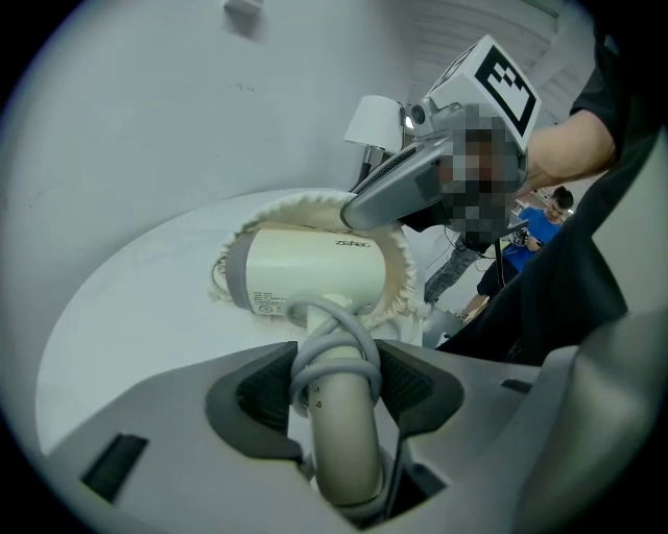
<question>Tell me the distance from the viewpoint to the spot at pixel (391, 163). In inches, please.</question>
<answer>5.1 in.</answer>
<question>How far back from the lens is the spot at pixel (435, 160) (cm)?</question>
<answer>7.4 cm.</answer>
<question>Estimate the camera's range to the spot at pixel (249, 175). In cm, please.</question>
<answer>41.0 cm.</answer>
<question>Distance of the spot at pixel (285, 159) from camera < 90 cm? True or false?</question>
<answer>True.</answer>
